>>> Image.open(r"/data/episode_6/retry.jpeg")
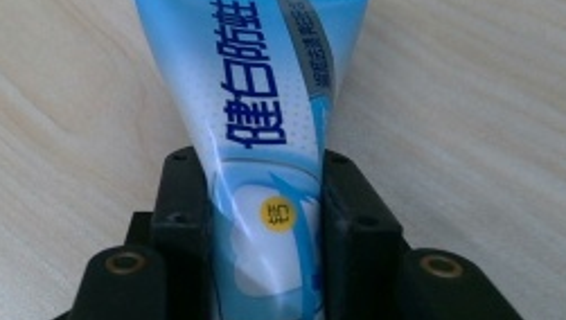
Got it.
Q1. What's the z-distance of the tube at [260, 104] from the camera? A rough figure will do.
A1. approximately 9 centimetres

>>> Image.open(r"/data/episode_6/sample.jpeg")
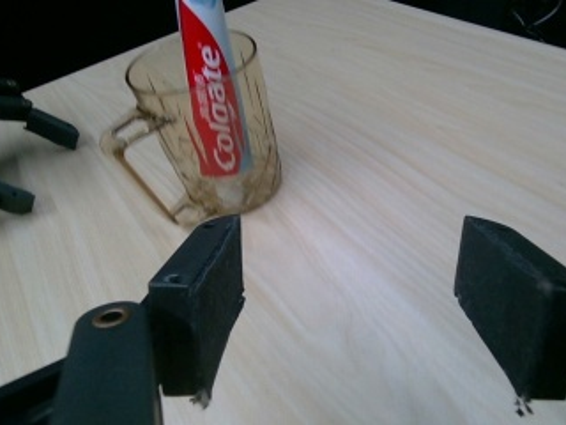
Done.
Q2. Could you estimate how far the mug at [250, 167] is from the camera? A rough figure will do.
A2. approximately 26 centimetres

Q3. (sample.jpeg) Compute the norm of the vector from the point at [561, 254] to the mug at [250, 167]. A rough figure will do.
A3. approximately 20 centimetres

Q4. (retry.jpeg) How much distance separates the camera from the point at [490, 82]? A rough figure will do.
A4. approximately 14 centimetres

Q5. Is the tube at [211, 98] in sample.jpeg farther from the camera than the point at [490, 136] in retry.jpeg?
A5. yes

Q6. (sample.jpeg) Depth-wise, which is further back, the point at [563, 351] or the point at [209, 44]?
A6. the point at [209, 44]

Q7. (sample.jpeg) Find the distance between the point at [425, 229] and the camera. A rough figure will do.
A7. approximately 24 centimetres

